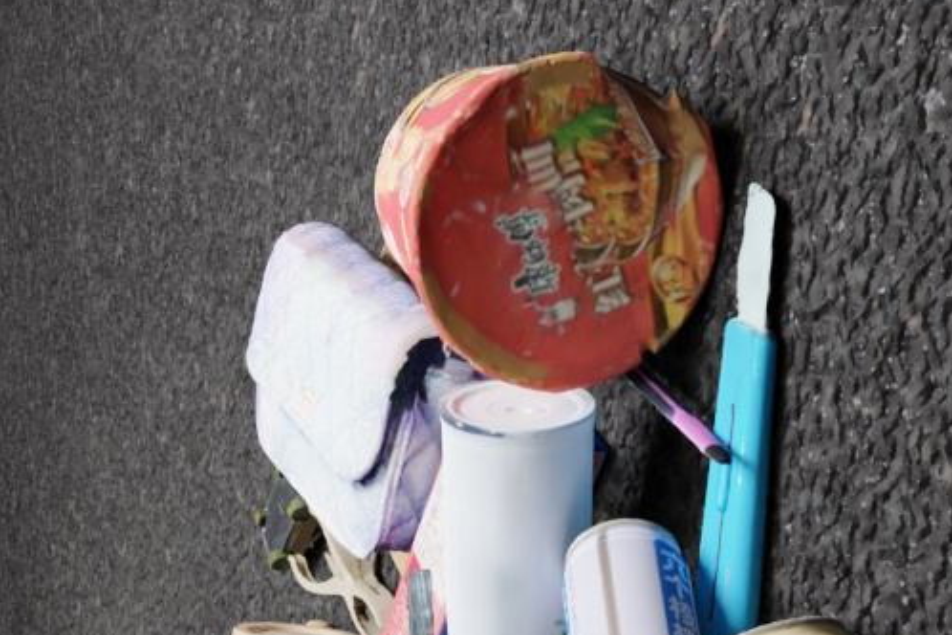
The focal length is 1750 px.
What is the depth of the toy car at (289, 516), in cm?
109.5
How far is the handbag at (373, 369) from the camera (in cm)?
94.2
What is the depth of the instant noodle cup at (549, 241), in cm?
76.0
